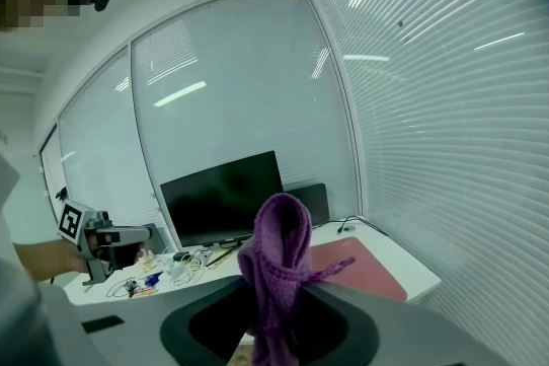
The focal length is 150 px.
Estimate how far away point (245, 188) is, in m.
0.67
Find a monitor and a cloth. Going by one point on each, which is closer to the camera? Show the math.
Monitor: at (221, 197), depth ≈ 68.7 cm
Cloth: at (278, 250), depth ≈ 8.9 cm
Compare the depths: 8.9 < 68.7
Closer: cloth
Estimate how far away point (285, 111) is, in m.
0.74
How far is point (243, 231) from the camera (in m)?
0.72
